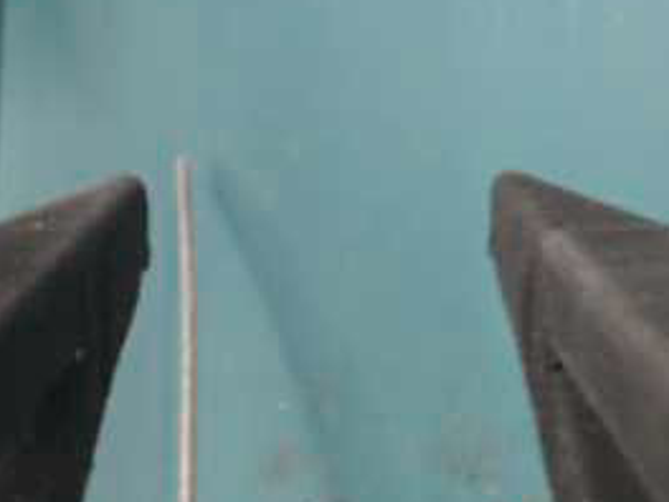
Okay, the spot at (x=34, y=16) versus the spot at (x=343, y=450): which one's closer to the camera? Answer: spot at (x=343, y=450)
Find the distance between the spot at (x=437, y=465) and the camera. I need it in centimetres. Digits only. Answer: 27.4
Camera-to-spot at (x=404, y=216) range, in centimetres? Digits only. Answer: 29.4
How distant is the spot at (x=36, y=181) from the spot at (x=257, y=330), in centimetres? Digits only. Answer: 5.1
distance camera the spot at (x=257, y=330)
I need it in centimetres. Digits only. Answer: 28.6
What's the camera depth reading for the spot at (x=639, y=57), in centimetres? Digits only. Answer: 30.5
